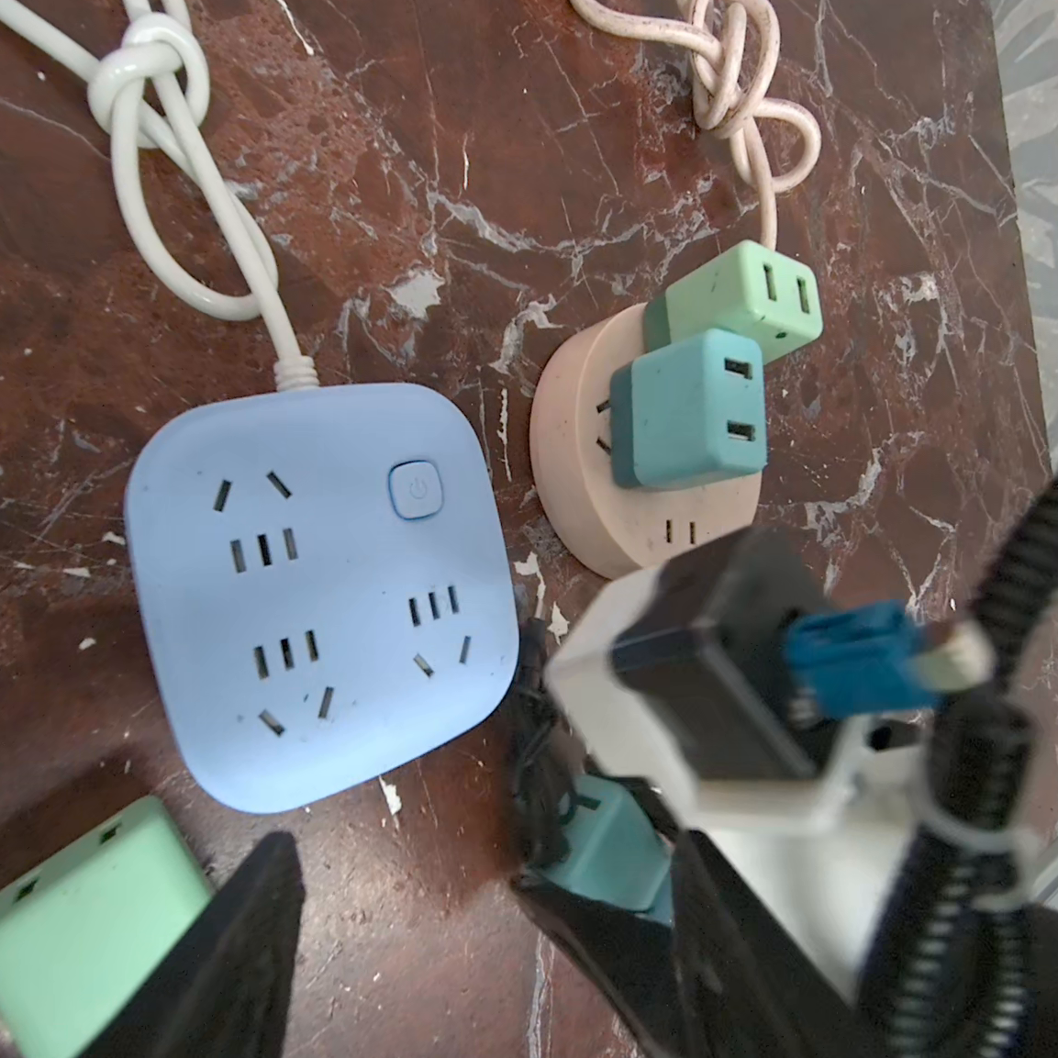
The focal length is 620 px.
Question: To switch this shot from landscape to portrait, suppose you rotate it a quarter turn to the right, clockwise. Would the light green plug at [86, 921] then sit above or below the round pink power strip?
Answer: Above

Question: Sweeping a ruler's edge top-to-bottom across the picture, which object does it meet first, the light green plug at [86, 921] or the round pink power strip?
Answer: The round pink power strip

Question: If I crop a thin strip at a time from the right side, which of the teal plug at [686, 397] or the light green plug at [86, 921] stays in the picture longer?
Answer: The light green plug

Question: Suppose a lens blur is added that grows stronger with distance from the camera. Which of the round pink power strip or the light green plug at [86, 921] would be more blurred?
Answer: The round pink power strip

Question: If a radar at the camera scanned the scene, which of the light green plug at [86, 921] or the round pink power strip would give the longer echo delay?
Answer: The round pink power strip

